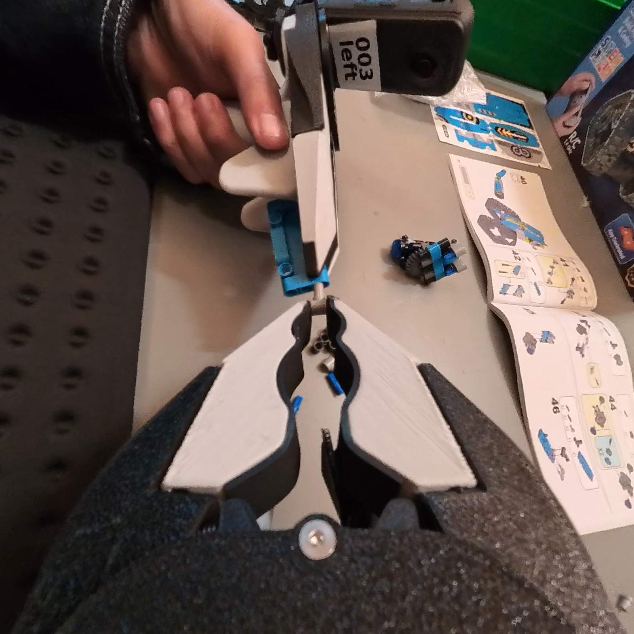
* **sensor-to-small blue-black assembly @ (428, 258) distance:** 25.3 cm.
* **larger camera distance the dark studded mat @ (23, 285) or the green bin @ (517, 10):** The green bin.
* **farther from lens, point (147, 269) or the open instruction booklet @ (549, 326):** The open instruction booklet @ (549, 326).
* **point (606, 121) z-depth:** 39.1 cm.
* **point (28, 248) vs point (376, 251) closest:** Point (28, 248).
